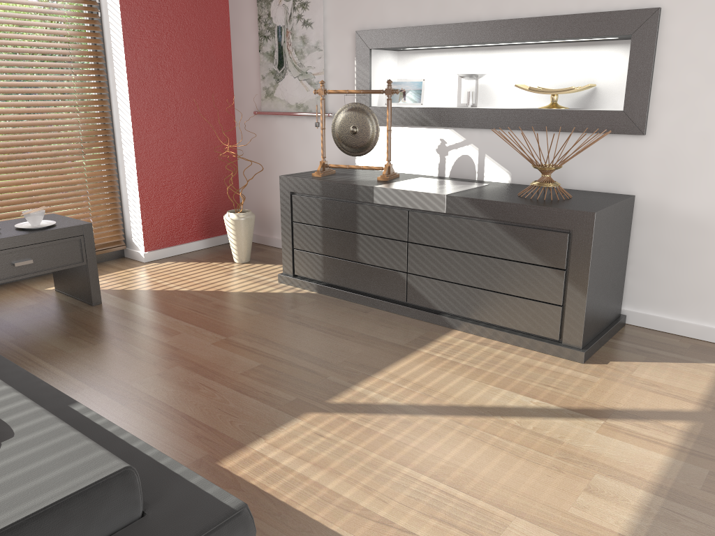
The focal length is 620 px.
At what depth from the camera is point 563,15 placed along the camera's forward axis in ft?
9.05

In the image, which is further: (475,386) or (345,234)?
(345,234)

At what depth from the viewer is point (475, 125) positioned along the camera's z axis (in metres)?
3.15

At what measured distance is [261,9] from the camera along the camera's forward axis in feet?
12.8

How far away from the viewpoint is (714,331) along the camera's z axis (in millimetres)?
2649

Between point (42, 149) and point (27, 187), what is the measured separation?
234mm

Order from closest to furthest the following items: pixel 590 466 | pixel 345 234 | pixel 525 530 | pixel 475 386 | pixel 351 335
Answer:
pixel 525 530 < pixel 590 466 < pixel 475 386 < pixel 351 335 < pixel 345 234

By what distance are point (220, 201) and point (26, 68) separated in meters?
1.42

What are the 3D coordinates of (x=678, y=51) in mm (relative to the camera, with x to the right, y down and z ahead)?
(1309, -884, 2526)

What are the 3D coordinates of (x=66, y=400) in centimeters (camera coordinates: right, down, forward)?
(-84, 38, 180)

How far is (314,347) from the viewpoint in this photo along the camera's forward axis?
262 centimetres

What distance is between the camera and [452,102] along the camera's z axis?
3.50 m

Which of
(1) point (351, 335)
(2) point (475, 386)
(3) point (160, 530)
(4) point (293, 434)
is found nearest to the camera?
(3) point (160, 530)

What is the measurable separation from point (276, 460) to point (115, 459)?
0.62m

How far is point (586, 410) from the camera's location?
2.10 m

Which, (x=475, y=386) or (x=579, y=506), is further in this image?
(x=475, y=386)

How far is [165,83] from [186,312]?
1.62 meters

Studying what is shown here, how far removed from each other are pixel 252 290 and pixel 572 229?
68.4 inches

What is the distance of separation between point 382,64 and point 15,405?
8.96 ft

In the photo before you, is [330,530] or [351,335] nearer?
[330,530]

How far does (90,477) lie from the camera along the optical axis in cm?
123

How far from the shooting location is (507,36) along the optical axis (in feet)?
9.66

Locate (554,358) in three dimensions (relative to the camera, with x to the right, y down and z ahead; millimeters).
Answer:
(798, 367, 2515)
